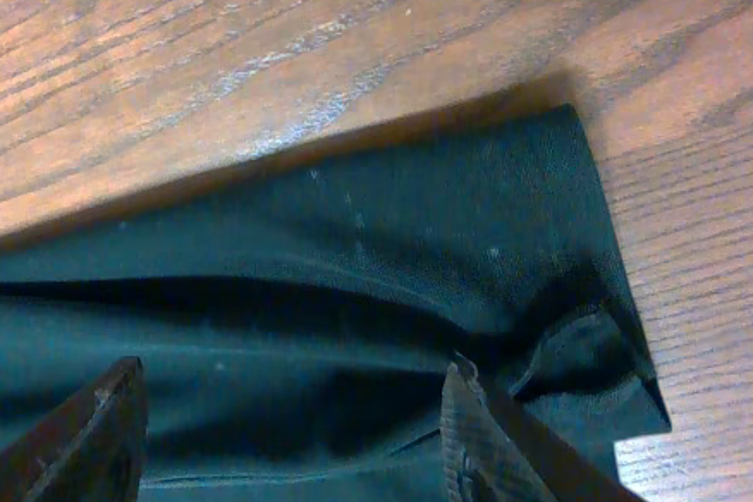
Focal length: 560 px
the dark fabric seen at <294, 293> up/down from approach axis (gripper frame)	1.7 in down
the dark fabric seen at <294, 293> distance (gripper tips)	4.2 in
